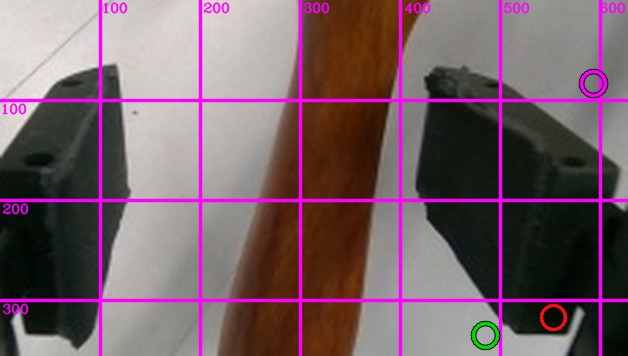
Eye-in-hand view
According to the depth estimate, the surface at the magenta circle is 0.26 m from the camera.
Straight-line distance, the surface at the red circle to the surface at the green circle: 0.12 m.
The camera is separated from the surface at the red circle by 0.09 m.
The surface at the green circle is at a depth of 0.21 m.
